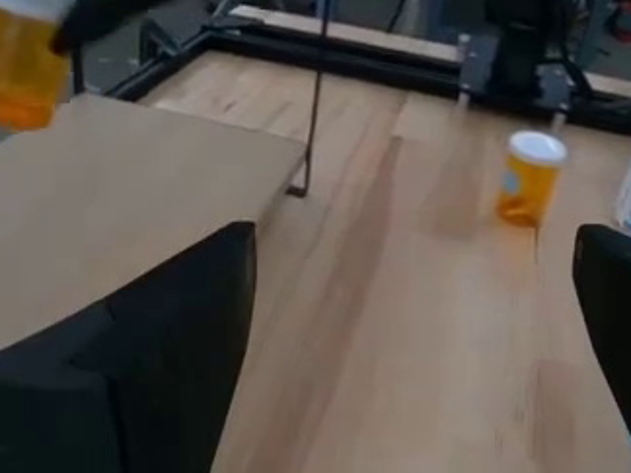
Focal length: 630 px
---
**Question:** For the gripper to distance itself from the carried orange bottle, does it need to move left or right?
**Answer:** Right

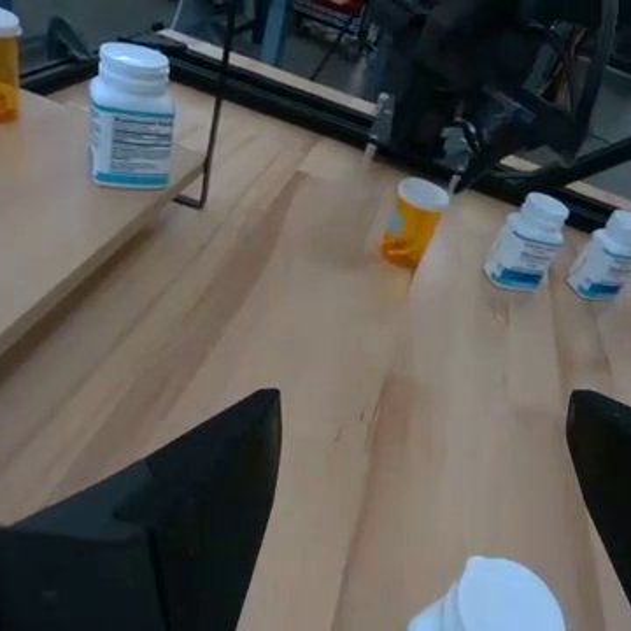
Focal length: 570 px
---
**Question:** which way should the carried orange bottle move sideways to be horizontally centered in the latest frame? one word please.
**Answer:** Left

